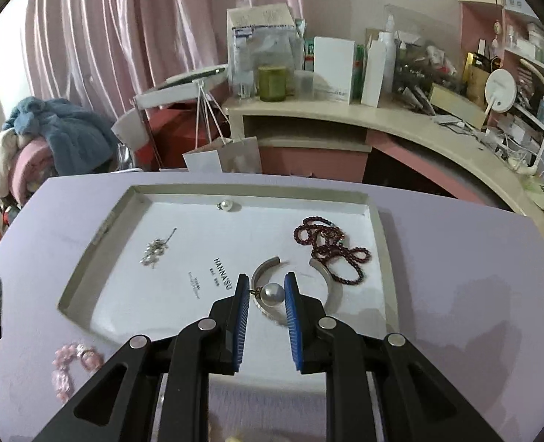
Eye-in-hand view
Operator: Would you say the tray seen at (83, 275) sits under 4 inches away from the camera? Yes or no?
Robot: No.
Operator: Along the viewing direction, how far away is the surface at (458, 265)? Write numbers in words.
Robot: Seven inches.
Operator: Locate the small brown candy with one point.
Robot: Not visible.
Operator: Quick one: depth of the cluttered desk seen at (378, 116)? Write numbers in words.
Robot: Twenty inches.
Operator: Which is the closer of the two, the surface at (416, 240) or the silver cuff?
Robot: The silver cuff.
